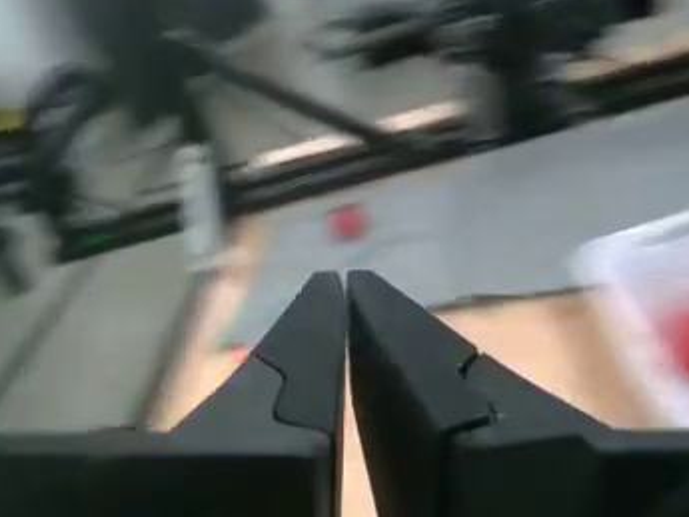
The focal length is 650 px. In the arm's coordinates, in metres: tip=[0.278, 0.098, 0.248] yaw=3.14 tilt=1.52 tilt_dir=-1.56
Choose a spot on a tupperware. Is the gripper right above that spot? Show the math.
Tupperware: at (656, 308)
Where the gripper would land: below the picture
Error right in the picture ≈ 0.152 m
Error up in the picture ≈ 0.232 m
Picture right, in the arm's axes = (cos(yaw), sin(yaw)) = (cos(3.14), sin(3.14)) = (-1.000, 0.002)
Picture up, in the arm's axes = (-sin(yaw), cos(yaw)) = (-0.002, -1.000)
Move = error right × picture right + error up × picture up = 0.152 × (-1.000, 0.002) + 0.232 × (-0.002, -1.000) = (-0.152, -0.232) m
New position = tip + move = (0.278, 0.098) + (-0.152, -0.232) = (0.126, -0.134) m
Length of the move = √((-0.152)² + (-0.232)²) = 0.277 m
Lined up (within 0.02 m)? 0.277 ≥ 0.02, so no
